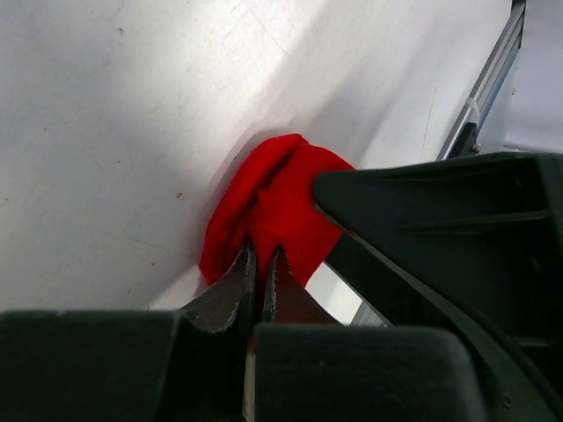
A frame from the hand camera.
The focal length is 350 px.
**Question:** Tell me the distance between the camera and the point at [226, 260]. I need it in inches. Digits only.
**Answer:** 5.8

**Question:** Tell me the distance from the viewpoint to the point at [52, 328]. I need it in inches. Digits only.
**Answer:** 1.3

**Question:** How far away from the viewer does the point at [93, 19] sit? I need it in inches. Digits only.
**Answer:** 3.5

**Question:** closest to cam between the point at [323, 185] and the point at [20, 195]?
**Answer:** point at [20, 195]

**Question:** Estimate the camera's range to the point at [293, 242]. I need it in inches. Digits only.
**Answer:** 5.6

